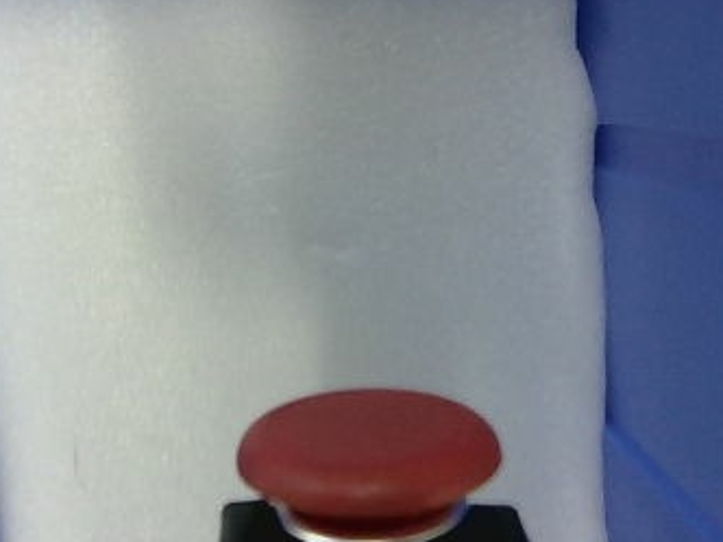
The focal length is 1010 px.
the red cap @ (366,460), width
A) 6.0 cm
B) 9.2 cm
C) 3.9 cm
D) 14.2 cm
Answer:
C) 3.9 cm
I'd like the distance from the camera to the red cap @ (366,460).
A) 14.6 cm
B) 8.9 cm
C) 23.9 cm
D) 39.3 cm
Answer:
A) 14.6 cm
